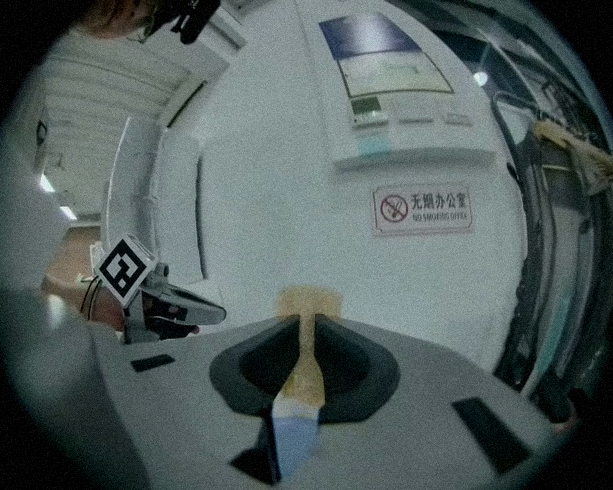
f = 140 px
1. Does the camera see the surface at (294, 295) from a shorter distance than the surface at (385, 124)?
yep
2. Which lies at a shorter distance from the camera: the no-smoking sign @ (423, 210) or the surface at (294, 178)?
the no-smoking sign @ (423, 210)
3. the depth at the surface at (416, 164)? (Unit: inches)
10.5 inches
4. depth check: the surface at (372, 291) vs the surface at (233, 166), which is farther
the surface at (233, 166)
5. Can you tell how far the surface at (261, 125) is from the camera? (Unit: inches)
16.4 inches
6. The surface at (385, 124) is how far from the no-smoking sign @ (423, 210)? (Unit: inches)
8.3 inches
